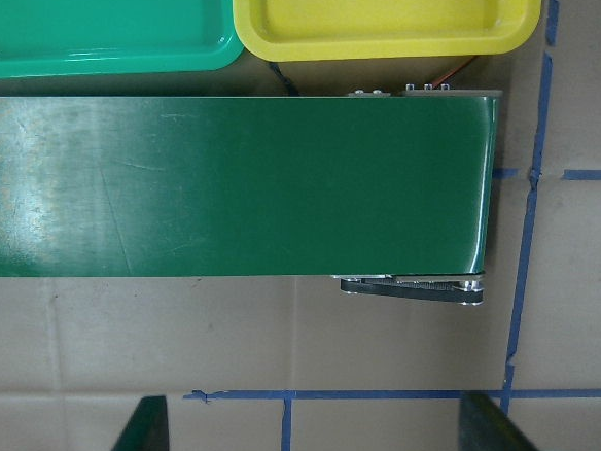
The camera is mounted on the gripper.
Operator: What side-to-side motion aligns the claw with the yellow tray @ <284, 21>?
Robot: 0.2 inches left.
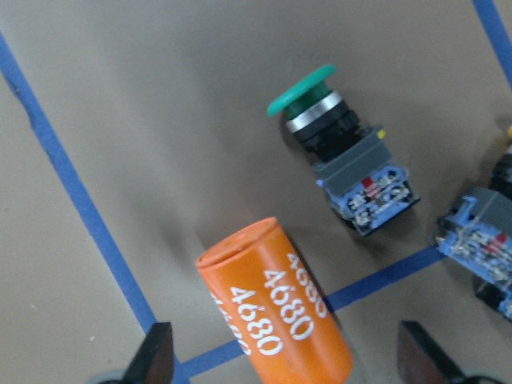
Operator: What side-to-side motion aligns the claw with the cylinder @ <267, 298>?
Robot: 0.3 inches left.
